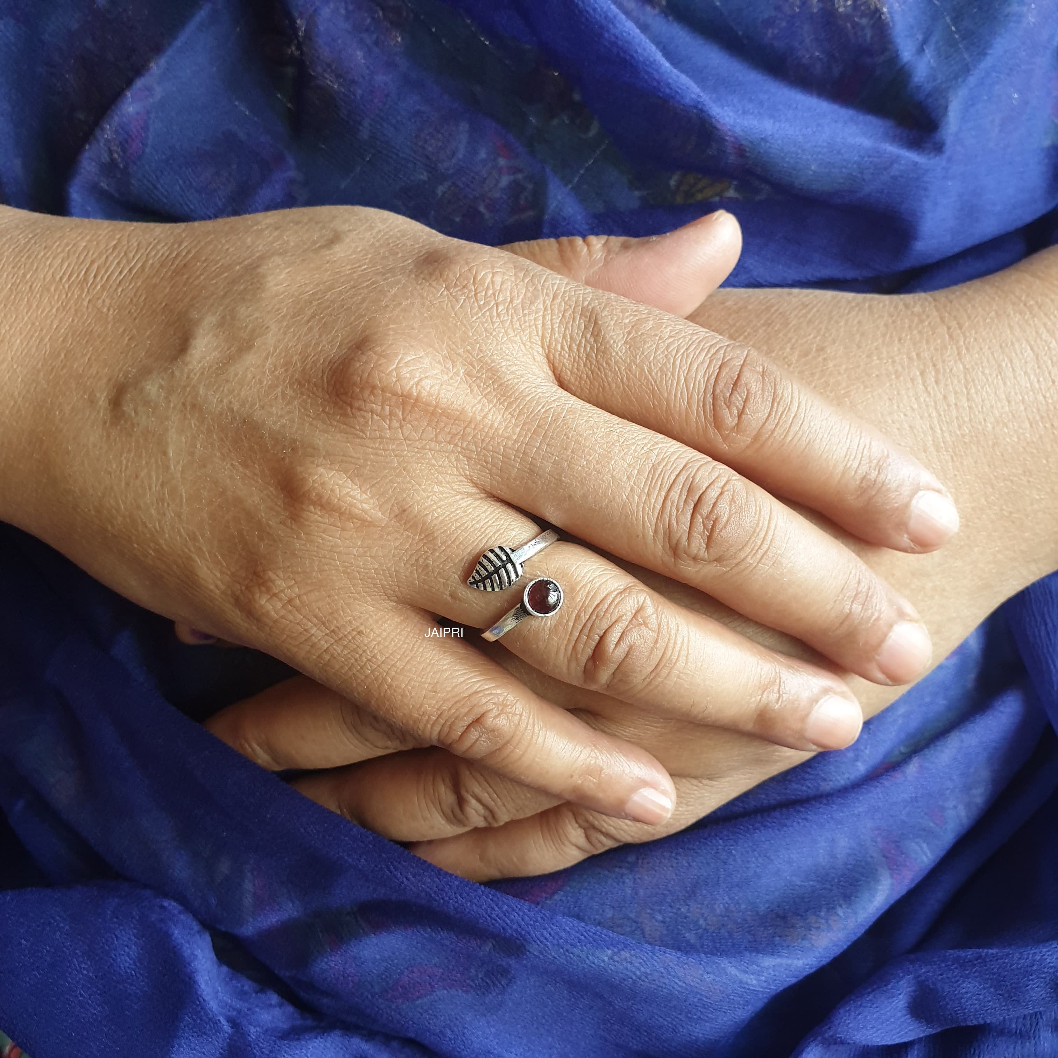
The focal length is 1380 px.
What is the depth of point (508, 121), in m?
0.272
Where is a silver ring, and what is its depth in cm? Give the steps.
Pixel: (507, 563)
Edges: (469, 586), (556, 532)
Span in pixels = √((556 - 469)² + (586 - 532)²) = 102 px
Physical span ≈ 1.7 cm
Distance = focal length · physical span / span in pixels = 1380 · 1.7 / 102 = 23.0 cm
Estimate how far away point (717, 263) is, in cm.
25.5
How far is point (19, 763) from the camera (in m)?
0.281
